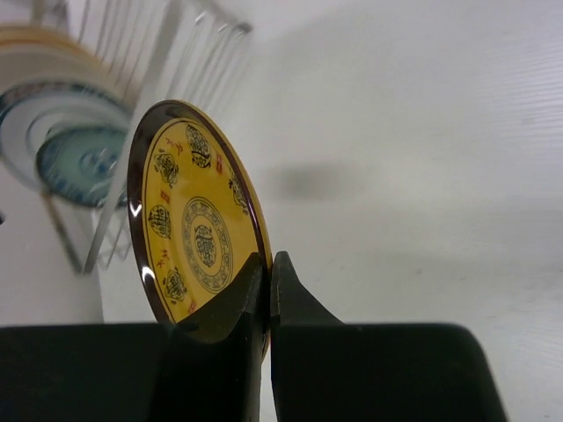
the spot at (92, 298) observed depth ... 77 cm.
far object the spot at (525, 146) vs the spot at (354, 94) ... The spot at (354, 94).
the spot at (106, 114) distance from viewpoint ... 43 cm.
the spot at (120, 216) camera depth ... 61 cm.
